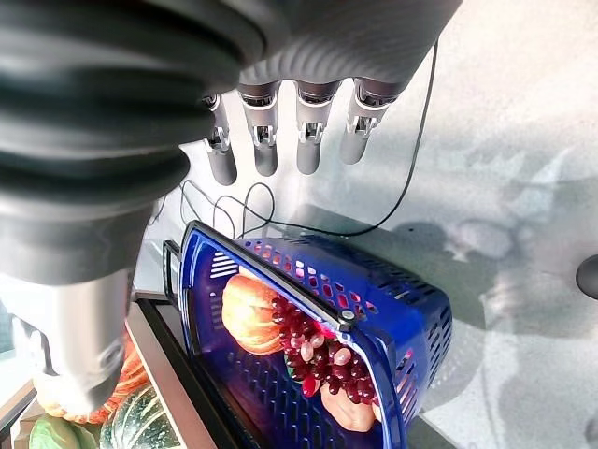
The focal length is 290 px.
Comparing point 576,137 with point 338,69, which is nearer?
point 338,69

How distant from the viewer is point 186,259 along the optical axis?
56.8 cm

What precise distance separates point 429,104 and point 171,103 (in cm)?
61.7

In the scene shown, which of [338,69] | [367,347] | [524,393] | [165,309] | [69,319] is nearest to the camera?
[69,319]

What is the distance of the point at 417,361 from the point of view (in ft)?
1.132

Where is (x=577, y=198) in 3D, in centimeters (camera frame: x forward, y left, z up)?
(42.9, -42.2, 6.4)

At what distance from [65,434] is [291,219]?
0.687 meters

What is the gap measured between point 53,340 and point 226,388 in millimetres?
548

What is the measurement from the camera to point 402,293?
16.43 inches

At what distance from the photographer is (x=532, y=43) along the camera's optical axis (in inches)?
17.30

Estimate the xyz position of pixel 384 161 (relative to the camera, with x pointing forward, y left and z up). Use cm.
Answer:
(62.5, -20.9, 17.0)

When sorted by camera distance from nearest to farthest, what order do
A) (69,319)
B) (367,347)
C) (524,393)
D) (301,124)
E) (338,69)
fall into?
(69,319), (338,69), (301,124), (367,347), (524,393)

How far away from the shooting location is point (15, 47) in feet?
0.123

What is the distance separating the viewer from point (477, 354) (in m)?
0.549

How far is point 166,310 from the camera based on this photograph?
73.4 centimetres

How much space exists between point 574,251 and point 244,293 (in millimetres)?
511

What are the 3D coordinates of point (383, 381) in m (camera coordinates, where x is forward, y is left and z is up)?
(0.280, -0.092, -0.129)

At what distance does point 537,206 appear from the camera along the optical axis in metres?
0.462

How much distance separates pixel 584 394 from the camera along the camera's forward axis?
45.0 cm

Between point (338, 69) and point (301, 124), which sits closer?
point (338, 69)

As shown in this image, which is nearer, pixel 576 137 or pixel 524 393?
pixel 576 137

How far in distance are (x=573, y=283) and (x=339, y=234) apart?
42.1 cm

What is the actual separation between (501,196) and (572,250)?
12.2cm
